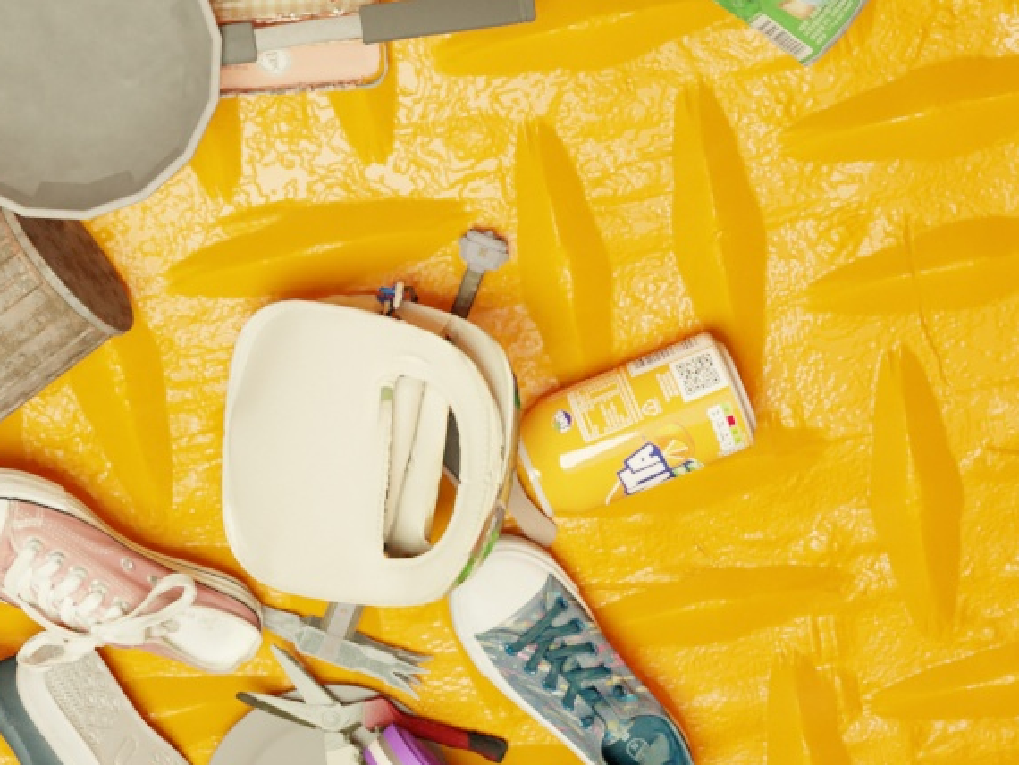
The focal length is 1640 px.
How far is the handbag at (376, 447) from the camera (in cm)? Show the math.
Opposite edges: (374, 306), (374, 607)
Actual size ≈ 18.3 cm
Apparent size = 607 - 306 = 301 px
Distance = focal length · actual size / apparent size = 1640 · 18.3 / 301 = 99.7 cm
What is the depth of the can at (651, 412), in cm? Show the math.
Opposite edges: (521, 474), (742, 382)
Actual size ≈ 15.2 cm
Apparent size = √((742 - 521)² + (474 - 382)²) = 239 px
Distance = focal length · actual size / apparent size = 1640 · 15.2 / 239 = 104.3 cm
